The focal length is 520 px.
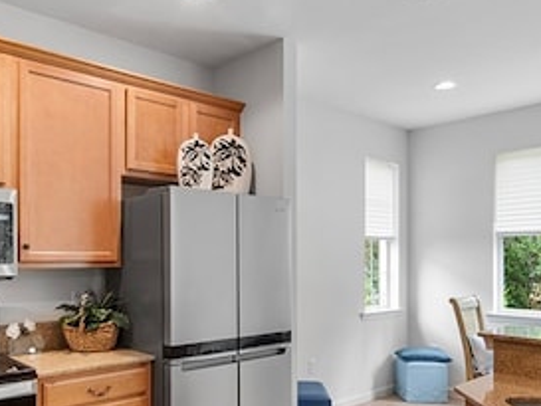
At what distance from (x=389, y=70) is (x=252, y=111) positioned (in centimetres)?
123

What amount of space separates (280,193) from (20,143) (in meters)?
1.59

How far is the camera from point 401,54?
390cm

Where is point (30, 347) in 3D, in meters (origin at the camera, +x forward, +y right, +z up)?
(2.68, -1.35, -0.81)

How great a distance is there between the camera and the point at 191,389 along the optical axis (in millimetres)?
2636

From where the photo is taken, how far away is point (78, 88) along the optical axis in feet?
9.15

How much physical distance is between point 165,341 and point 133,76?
5.00 feet

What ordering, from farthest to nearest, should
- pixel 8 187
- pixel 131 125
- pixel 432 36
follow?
1. pixel 432 36
2. pixel 131 125
3. pixel 8 187

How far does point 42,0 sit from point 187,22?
82cm

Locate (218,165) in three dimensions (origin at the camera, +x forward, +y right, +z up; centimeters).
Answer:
(316, -33, 21)

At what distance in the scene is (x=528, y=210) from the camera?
522 cm

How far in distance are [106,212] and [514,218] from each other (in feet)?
13.3

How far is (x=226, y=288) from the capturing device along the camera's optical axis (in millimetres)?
2873

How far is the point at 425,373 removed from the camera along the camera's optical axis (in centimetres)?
519

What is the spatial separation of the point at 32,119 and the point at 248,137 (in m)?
1.45

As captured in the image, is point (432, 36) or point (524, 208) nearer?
point (432, 36)

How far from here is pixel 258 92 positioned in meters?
3.60

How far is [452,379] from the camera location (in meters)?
5.39

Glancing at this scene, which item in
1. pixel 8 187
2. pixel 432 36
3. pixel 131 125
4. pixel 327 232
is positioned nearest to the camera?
pixel 8 187

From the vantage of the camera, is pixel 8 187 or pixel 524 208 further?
pixel 524 208

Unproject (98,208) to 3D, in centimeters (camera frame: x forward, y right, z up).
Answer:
(280, -97, -4)

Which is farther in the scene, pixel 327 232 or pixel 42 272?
pixel 327 232

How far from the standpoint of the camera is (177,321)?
2.62 meters
